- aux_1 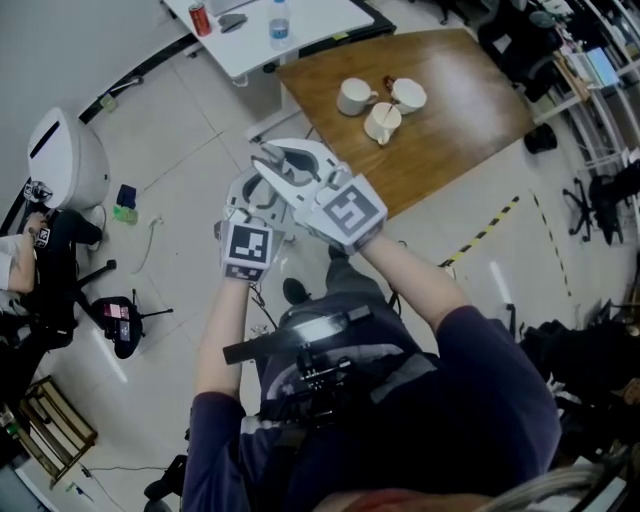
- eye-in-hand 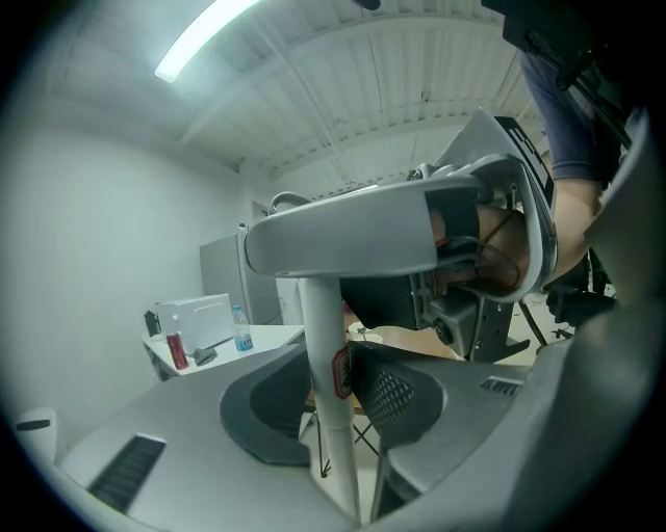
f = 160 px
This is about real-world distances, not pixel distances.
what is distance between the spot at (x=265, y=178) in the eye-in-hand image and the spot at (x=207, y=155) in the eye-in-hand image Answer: 3.3 ft
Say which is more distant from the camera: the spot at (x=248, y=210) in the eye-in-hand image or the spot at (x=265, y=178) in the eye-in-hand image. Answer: the spot at (x=265, y=178) in the eye-in-hand image
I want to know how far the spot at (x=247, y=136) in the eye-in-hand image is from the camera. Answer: 5.3 ft
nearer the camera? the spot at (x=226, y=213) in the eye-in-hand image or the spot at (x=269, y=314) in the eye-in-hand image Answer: the spot at (x=269, y=314) in the eye-in-hand image
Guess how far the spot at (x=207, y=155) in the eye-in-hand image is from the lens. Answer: 5.0 ft
